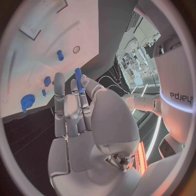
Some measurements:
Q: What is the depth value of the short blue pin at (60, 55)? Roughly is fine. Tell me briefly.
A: The short blue pin at (60, 55) sits about 101 mm away.
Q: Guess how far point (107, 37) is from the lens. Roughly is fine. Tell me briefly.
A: Estimated at 165 mm.
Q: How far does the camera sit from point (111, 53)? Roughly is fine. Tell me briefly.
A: It's 311 mm away.
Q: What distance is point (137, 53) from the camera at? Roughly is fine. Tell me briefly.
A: Point (137, 53) sits about 1958 mm away.
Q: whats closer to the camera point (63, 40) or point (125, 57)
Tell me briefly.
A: Point (63, 40) is nearer.
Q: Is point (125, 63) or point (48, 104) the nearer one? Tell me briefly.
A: Point (48, 104), I think.
